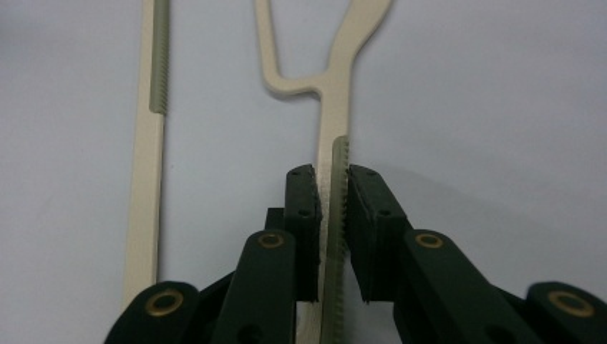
Question: Camera-to-spot at pixel column 145, row 32 range? [centimeters] No need to be exact.
Answer: The spot at pixel column 145, row 32 is at a depth of 14 cm.

Question: If I'm looking through this camera, how far away is the spot at pixel column 92, row 218? [centimeters] No need to be exact.
Answer: The distance between the lens and the spot at pixel column 92, row 218 is 12 cm.

Question: Guess how far the spot at pixel column 402, row 169 is from the lens. [centimeters] No need to be exact.
Answer: Seen from the camera, the spot at pixel column 402, row 169 lies at a depth of 11 cm.

Question: Compute the depth of the spot at pixel column 234, row 105 in camera coordinates. [centimeters] No need to be exact.
Answer: Relative to the camera, the spot at pixel column 234, row 105 sits at a depth of 13 cm.

Question: Who is nearer to the camera, the spot at pixel column 487, row 254 or the spot at pixel column 122, row 95?
Answer: Between the spot at pixel column 487, row 254 and the spot at pixel column 122, row 95, the lens is nearest to the spot at pixel column 487, row 254.

Question: Say the depth of the spot at pixel column 476, row 122. [centimeters] No need to be exact.
Answer: From the lens, the spot at pixel column 476, row 122 is about 12 cm away.

Question: From the spot at pixel column 476, row 122, how far is the spot at pixel column 487, row 254? [centimeters] No need to be exact.
Answer: The Euclidean distance from the spot at pixel column 476, row 122 to the spot at pixel column 487, row 254 measures 5 cm.

